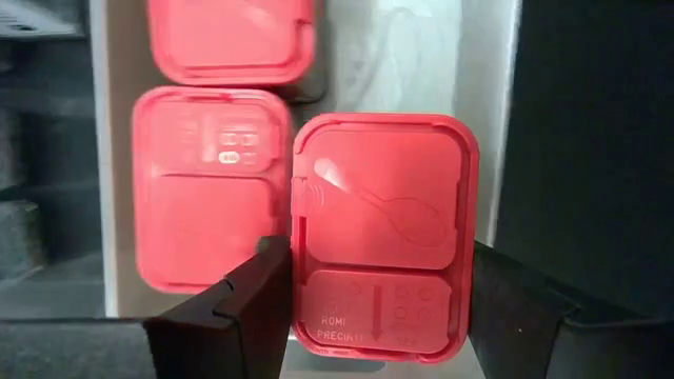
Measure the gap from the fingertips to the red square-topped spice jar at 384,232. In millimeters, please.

That's about 24mm.

